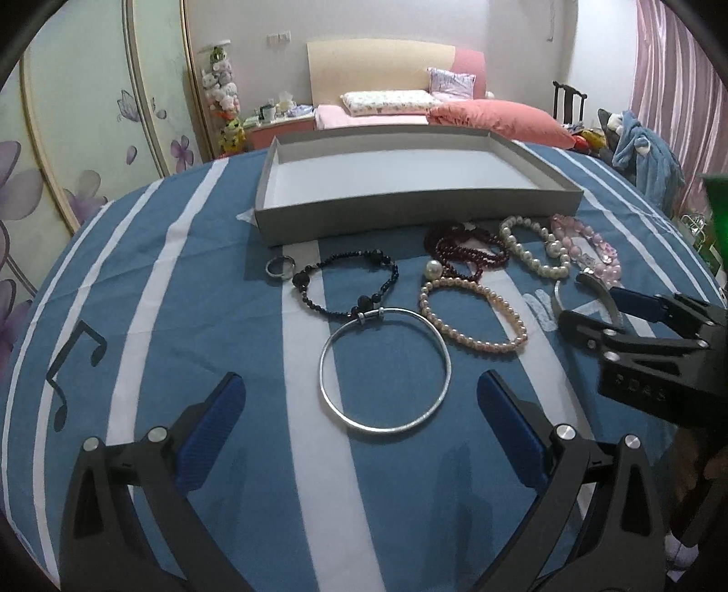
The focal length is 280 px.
Query: Identify whichever of the spot at (242, 477) and the spot at (440, 109) lies farther from the camera.
Result: The spot at (440, 109)
Query: How far is the spot at (510, 279) from me, looking through this camera?
Result: 181 mm
Query: checking depth order, the spot at (260, 241) or the spot at (434, 519) nearer the camera?
Result: The spot at (434, 519)
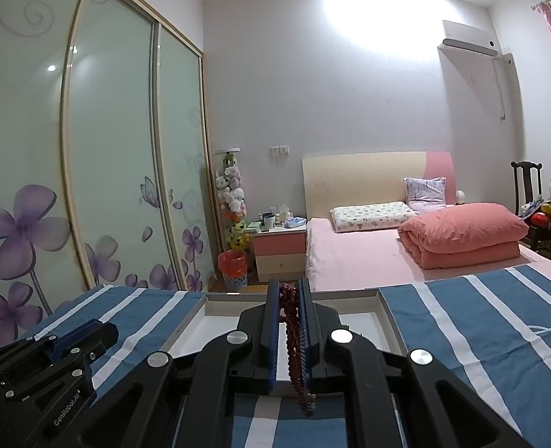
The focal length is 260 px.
Query: How far is the spot at (370, 195) from me, looking through this camera?
Result: 2191 mm
